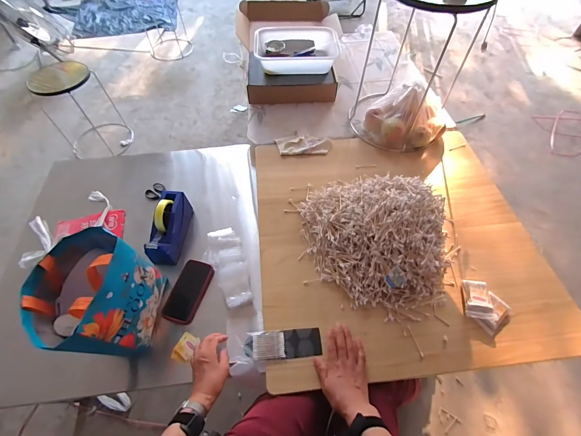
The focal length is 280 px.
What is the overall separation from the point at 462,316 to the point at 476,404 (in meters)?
0.62

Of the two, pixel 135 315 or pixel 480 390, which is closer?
pixel 135 315

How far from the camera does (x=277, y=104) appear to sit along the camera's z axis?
119.5 centimetres

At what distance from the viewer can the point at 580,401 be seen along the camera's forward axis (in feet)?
3.67

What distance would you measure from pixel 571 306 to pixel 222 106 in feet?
6.88

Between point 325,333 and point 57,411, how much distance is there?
1.13 metres

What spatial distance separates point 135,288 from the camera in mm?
654

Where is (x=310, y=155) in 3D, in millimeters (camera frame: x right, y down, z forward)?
(72, -224, 1029)

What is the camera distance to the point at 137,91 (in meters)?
2.26

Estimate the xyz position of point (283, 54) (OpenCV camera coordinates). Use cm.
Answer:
(-3.1, -69.4, 121.2)

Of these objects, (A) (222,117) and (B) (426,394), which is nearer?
(B) (426,394)

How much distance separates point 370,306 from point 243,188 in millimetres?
778

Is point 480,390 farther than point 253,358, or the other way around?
point 480,390

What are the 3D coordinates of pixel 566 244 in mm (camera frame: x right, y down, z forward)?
(1420, 135, 1466)

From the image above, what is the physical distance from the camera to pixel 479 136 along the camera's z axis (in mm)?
1942

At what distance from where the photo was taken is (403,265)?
0.70 metres

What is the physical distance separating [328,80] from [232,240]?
2.534 ft

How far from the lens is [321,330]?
68.1 centimetres

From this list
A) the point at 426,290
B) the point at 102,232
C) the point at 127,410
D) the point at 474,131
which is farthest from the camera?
the point at 474,131

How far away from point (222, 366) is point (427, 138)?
0.97 m

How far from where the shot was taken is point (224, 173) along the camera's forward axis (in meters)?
1.24

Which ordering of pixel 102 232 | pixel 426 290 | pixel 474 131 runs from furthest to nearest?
pixel 474 131
pixel 426 290
pixel 102 232

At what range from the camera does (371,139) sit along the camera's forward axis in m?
1.08
